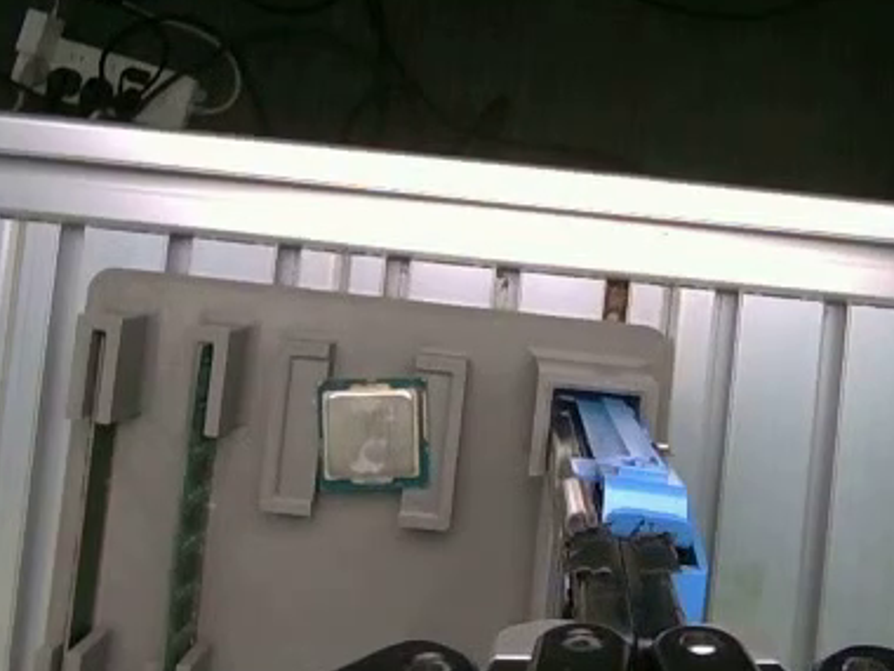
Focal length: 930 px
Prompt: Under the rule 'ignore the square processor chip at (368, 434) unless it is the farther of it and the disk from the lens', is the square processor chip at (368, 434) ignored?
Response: no

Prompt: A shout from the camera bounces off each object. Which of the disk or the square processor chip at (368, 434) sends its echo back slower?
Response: the square processor chip

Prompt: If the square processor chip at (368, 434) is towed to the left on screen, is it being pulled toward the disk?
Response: no

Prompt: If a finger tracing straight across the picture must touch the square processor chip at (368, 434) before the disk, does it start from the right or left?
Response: left

